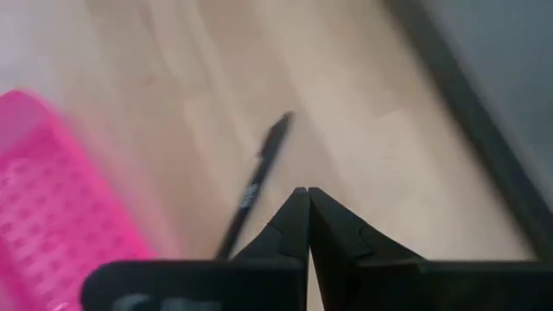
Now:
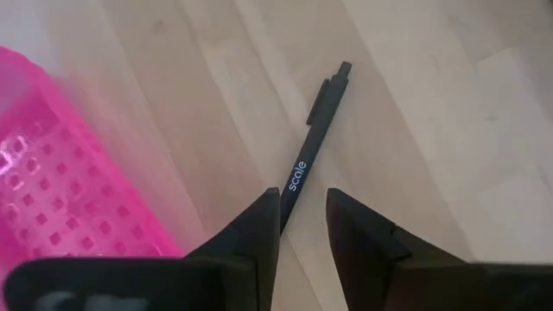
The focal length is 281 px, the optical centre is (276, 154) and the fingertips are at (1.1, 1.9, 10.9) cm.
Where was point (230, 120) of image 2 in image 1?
[198, 151]
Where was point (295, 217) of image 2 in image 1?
[246, 228]
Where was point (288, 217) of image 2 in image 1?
[238, 230]
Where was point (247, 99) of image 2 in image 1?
[212, 136]
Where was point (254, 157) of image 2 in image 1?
[216, 180]
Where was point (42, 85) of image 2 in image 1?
[51, 119]
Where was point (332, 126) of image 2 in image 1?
[276, 158]
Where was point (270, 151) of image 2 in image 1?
[228, 176]
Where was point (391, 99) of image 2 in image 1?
[319, 140]
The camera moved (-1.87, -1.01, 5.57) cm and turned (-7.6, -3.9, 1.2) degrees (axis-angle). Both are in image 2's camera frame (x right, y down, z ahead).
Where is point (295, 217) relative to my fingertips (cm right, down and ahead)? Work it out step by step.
In image 1: (246, 228)
Lens distortion: small
Without the rotation = (246, 228) rotated by (7.6, 3.9, -1.2) degrees = (267, 189)
Disparity in x = 267 - 295 = -28 px
Pixels from centre = 267 - 276 = -9 px
Depth = (focal length × move right - pixels from centre × move ahead) / disparity = (281 × (-1.87) - (-9) × 5.57) / (-28) = (-525.47 - (-50.13)) / (-28) = -475.34 / (-28) = 17.0 cm
Right of the camera = (x - centre x) × depth / focal length = (295 - 276) × 17.0 / 281 = 1.1 cm
Down from the camera = (y - centre y) × depth / focal length = (217 - 154) × 17.0 / 281 = 3.8 cm
From the fingertips = (right, down, depth) - fingertips = (1.1, 3.8, 17.0) - (1.1, 1.9, 10.9) = (0.0, 1.9, 6.1) cm
Between the fingers? no
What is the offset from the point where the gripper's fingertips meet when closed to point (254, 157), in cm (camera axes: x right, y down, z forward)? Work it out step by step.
In image 1: (216, 180)
Lens distortion: small
Without the rotation = (216, 180) rotated by (7.6, 3.9, -1.2) degrees = (236, 144)
Disparity in x = 236 - 254 = -18 px
Pixels from centre = 236 - 276 = -40 px
Depth = (focal length × move right - pixels from centre × move ahead) / disparity = (281 × (-1.87) - (-40) × 5.57) / (-18) = (-525.47 - (-222.8)) / (-18) = -302.67 / (-18) = 16.8 cm
Right of the camera = (x - centre x) × depth / focal length = (254 - 276) × 16.8 / 281 = -1.3 cm
Down from the camera = (y - centre y) × depth / focal length = (157 - 154) × 16.8 / 281 = 0.2 cm
From the fingertips = (right, down, depth) - fingertips = (-1.3, 0.2, 16.8) - (1.1, 1.9, 10.9) = (-2.4, -1.7, 5.9) cm
Between the fingers? no
